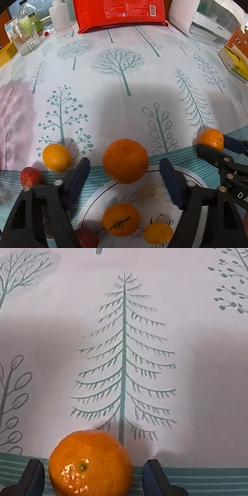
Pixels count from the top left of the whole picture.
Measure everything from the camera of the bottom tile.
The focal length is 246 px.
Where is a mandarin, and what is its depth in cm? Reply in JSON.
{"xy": [90, 471], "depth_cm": 9.9}
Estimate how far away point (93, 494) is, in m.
0.097
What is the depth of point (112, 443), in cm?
10.8
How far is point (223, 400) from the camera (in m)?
0.133
